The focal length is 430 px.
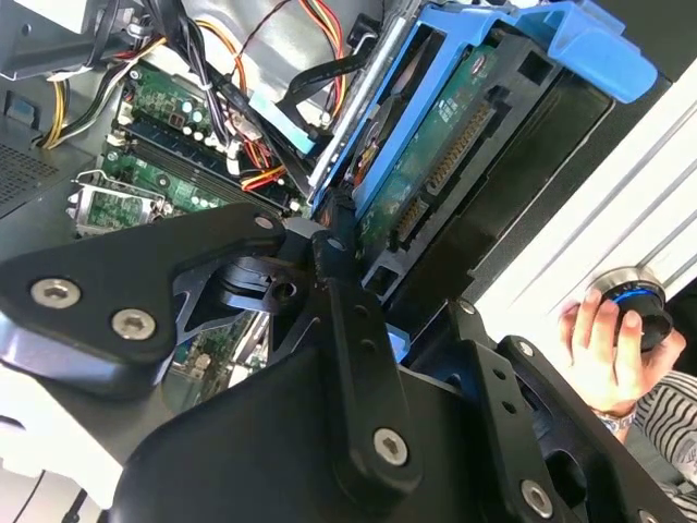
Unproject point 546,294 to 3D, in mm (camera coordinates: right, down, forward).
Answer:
(202, 36, 436)

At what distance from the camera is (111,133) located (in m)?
0.328

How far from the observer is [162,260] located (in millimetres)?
80

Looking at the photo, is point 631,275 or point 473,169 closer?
point 473,169

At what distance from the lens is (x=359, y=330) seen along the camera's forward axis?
3.29 inches

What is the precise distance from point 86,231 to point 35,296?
0.352 m

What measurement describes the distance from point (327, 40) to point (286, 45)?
30 mm

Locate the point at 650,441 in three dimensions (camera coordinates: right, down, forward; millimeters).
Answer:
(494, 296, 693)

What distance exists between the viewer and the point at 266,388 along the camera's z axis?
0.230ft

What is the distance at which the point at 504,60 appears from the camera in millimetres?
102

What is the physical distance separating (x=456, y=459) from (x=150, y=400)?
5.2cm

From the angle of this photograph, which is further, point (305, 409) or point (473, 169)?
point (473, 169)

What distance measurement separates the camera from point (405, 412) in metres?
0.070

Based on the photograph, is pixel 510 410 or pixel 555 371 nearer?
pixel 510 410

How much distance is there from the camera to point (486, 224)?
0.115m

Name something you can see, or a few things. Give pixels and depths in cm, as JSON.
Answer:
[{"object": "round knob", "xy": [632, 300], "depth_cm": 39.5}]

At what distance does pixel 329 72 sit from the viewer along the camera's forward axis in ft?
0.725

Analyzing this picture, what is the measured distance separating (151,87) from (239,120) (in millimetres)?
91
